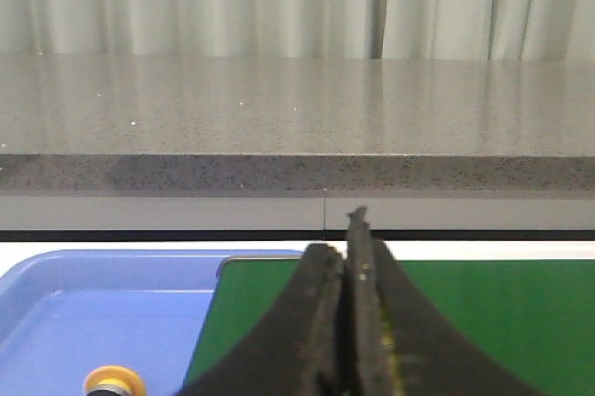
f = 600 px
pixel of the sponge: not in frame
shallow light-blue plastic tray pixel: <29, 302>
